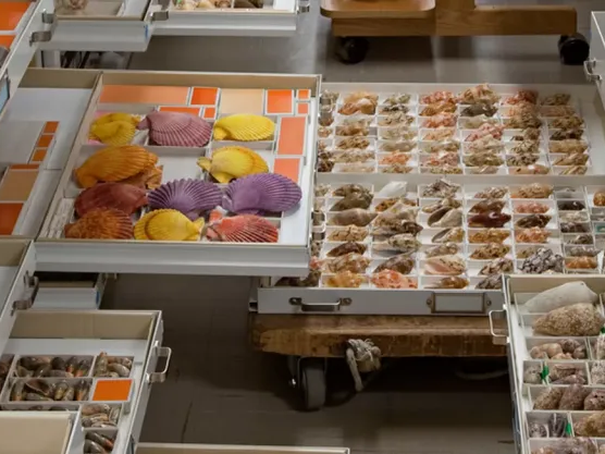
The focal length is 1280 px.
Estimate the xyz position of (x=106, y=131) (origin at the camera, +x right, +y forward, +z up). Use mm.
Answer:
(-606, 3975, 296)

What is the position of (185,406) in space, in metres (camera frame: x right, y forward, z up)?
(-0.35, 3.80, -0.53)

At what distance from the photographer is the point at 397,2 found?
224 inches

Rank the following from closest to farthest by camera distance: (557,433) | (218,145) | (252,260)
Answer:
(557,433) → (252,260) → (218,145)

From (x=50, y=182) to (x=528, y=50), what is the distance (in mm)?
2955

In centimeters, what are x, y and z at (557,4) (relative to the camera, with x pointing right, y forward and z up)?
(125, 620, 109)

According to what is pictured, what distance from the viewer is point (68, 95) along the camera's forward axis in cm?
418

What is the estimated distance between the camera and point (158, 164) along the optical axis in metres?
3.84

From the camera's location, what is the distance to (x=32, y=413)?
2343mm

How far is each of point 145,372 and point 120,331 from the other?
23cm

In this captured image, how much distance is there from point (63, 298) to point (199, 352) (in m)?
0.77

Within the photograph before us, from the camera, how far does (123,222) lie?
3471 millimetres

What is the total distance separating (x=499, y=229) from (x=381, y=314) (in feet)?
1.77

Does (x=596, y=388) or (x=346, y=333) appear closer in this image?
(x=596, y=388)

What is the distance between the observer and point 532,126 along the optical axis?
4.49 metres

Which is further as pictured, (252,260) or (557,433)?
(252,260)

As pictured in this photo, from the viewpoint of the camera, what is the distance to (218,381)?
3899 millimetres

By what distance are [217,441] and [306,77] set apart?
4.11ft

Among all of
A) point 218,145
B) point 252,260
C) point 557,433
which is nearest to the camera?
point 557,433

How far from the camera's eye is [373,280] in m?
3.69

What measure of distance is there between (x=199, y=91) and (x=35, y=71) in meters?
0.53

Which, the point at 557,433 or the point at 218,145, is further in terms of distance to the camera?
the point at 218,145

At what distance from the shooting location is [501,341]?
3.10 metres
